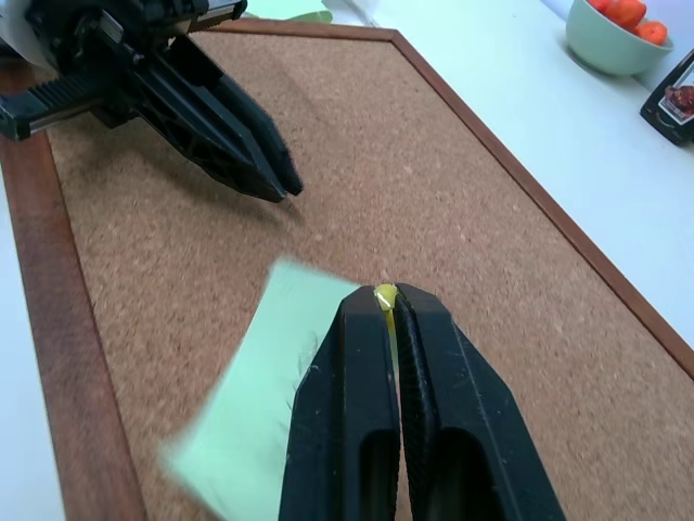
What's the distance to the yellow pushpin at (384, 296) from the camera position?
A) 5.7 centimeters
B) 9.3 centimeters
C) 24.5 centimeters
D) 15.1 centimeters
B
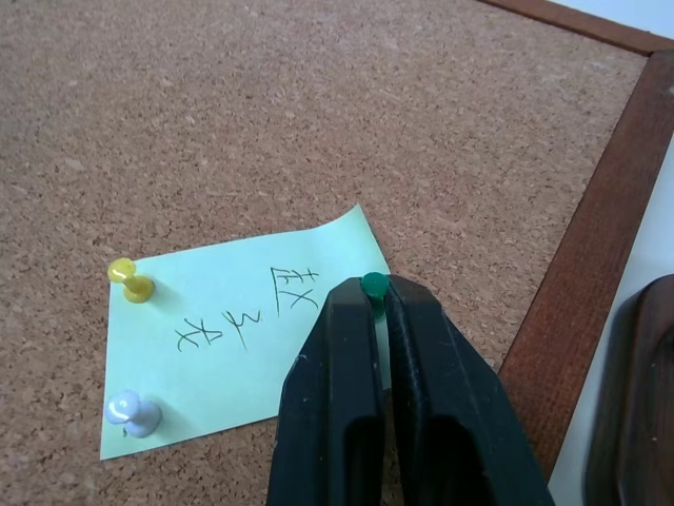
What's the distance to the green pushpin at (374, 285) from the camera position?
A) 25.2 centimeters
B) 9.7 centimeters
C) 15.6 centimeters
B
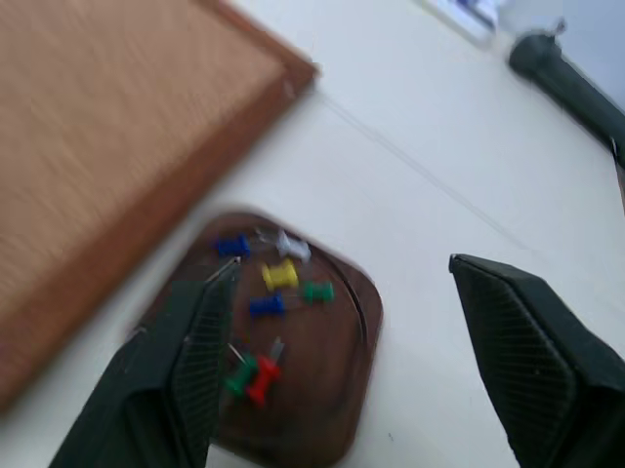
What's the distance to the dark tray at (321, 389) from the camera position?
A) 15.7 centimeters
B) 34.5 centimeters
A
